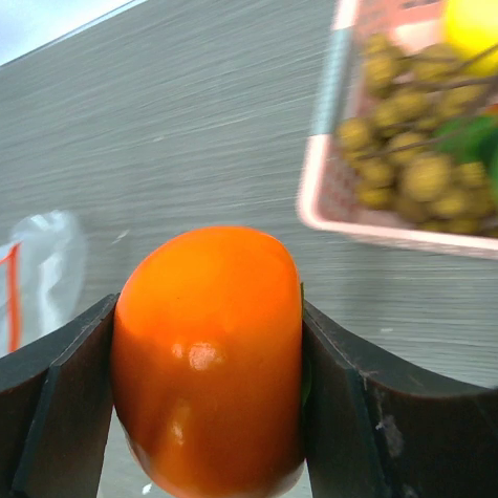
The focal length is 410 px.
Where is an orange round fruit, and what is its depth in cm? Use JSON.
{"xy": [207, 353], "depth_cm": 9.8}
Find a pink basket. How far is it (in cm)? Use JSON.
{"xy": [327, 207], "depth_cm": 28.7}
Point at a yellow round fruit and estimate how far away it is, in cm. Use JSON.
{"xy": [474, 25], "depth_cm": 24.9}
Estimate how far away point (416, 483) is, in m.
0.06
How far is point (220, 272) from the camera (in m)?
0.11
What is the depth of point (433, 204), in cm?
23.9
